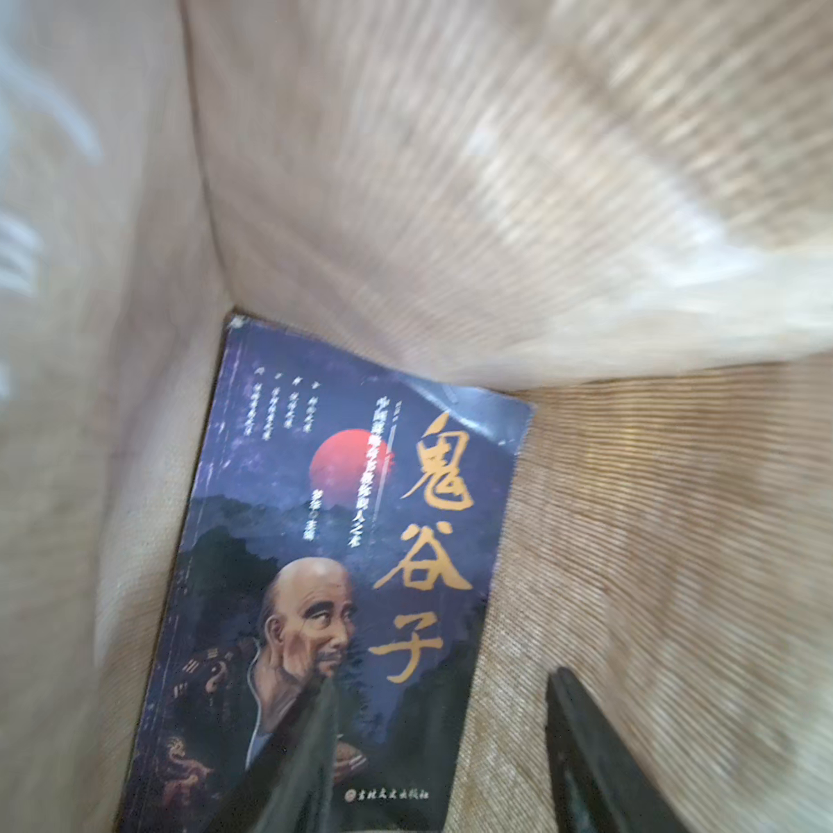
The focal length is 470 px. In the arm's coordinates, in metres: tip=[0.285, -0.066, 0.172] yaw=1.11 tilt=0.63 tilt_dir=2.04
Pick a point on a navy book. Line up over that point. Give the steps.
Navy book: pixel (339, 542)
Where the gripper would land: (333, 554)
Error right in the image ≈ 0.003 m
Error up in the image ≈ 0.005 m
Image right, in the arm's axes = (cos(yaw), sin(yaw)) = (cos(1.11), sin(1.11)) = (0.445, 0.896)
Image up, in the arm's axes = (-sin(yaw), cos(yaw)) = (-0.896, 0.445)
Move = error right × image right + error up × image up = 0.003 × (0.445, 0.896) + 0.005 × (-0.896, 0.445) = (-0.003, 0.005) m
New position = tip + move = (0.285, -0.066) + (-0.003, 0.005) = (0.282, -0.061) m
Length of the move = √((-0.003)² + 0.005²) = 0.006 m
Lined up already (within 0.02 m)? 0.006 < 0.02, so yes
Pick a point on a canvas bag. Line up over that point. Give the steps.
Canvas bag: pixel (534, 198)
Where the gripper would land: (333, 554)
Error right in the image ≈ -0.003 m
Error up in the image ≈ 0.078 m
Image right, in the arm's axes = (cos(yaw), sin(yaw)) = (cos(1.11), sin(1.11)) = (0.445, 0.896)
Image up, in the arm's axes = (-sin(yaw), cos(yaw)) = (-0.896, 0.445)
Move = error right × image right + error up × image up = -0.003 × (0.445, 0.896) + 0.078 × (-0.896, 0.445) = (-0.071, 0.032) m
New position = tip + move = (0.285, -0.066) + (-0.071, 0.032) = (0.214, -0.034) m
Length of the move = √((-0.071)² + 0.032²) = 0.078 m
Lined up already (within 0.02 m)? 0.078 ≥ 0.02, so no
